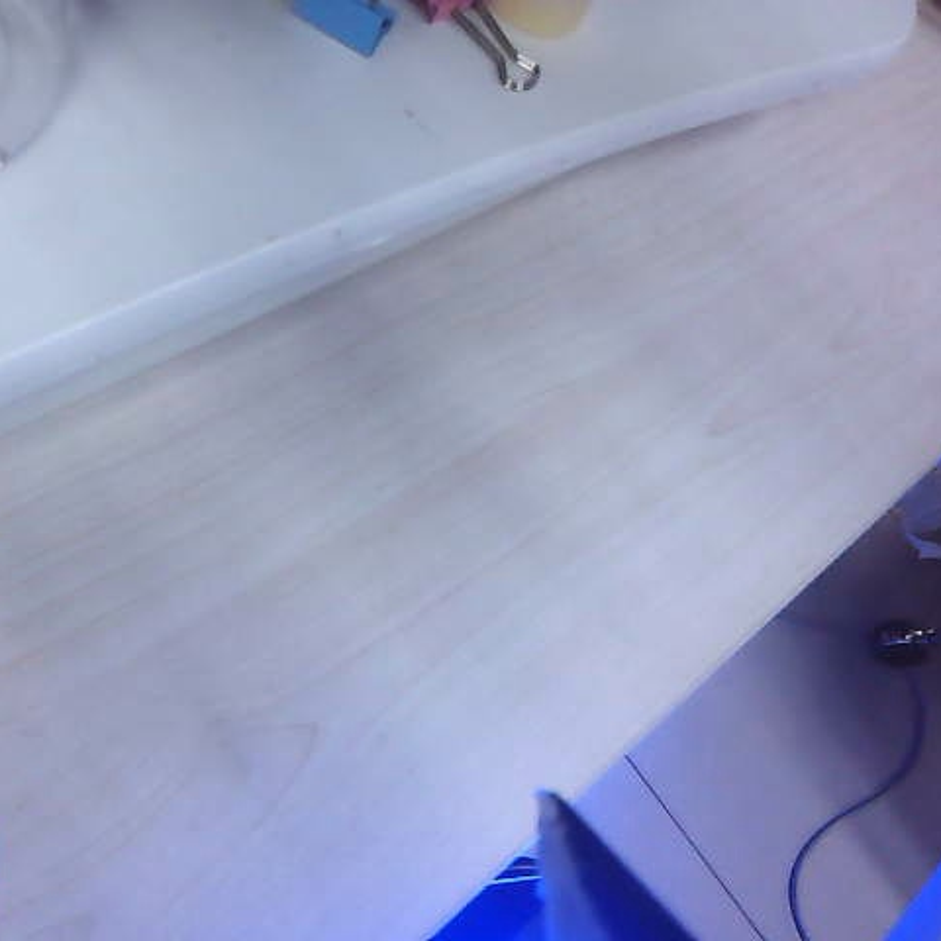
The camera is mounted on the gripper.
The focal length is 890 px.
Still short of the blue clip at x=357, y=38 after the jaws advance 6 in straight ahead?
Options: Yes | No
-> Yes
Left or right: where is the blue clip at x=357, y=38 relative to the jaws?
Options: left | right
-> right
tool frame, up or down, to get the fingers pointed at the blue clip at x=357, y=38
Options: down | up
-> up
